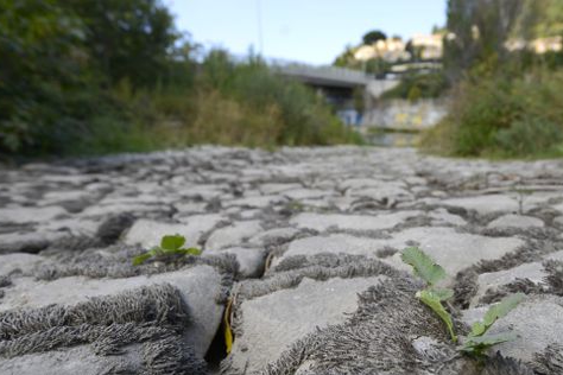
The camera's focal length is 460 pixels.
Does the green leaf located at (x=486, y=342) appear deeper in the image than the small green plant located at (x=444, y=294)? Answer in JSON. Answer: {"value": false}
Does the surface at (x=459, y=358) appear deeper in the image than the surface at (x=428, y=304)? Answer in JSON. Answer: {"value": false}
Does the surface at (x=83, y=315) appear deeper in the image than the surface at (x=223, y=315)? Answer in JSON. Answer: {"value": false}
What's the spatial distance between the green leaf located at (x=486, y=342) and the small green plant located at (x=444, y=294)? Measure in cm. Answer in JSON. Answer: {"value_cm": 7}
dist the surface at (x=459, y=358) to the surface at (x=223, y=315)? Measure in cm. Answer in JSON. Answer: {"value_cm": 23}
